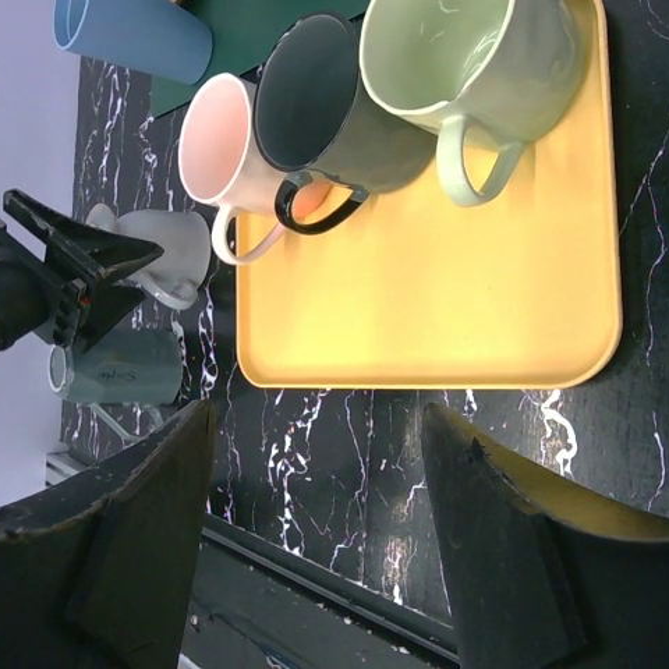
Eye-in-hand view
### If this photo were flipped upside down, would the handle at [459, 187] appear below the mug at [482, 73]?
No.

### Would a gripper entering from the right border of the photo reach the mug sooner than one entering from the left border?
Yes.

